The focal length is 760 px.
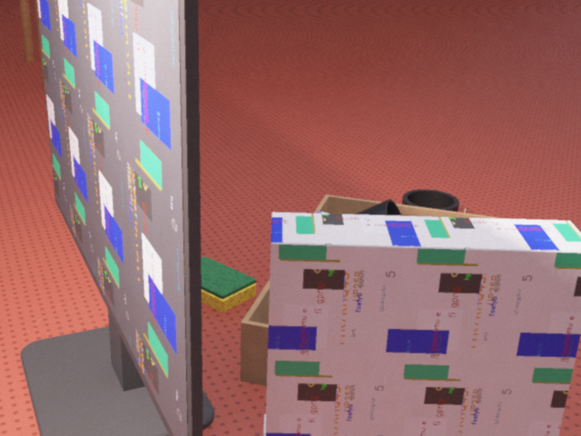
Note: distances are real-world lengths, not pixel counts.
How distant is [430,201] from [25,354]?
2.323 feet

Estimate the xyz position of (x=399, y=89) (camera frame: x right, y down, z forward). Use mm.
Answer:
(309, -363, 2142)

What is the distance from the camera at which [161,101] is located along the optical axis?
1.555ft

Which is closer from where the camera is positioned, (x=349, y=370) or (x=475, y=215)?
(x=349, y=370)

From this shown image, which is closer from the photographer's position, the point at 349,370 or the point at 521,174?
the point at 349,370

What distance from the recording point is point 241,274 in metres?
1.014

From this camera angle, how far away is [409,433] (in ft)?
1.883

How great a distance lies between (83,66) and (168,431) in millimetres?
338

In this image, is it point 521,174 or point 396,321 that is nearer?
point 396,321

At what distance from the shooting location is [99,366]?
0.836 metres

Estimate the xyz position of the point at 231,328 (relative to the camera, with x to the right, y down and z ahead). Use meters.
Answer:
(-0.074, 0.137, 0.939)

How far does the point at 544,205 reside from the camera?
4.458ft

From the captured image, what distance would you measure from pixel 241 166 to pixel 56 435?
837 millimetres

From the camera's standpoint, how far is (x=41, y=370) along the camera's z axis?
82.5 cm

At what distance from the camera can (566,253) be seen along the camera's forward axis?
51.6cm

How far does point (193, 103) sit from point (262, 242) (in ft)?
2.451

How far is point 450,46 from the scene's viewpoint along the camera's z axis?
2.788 m
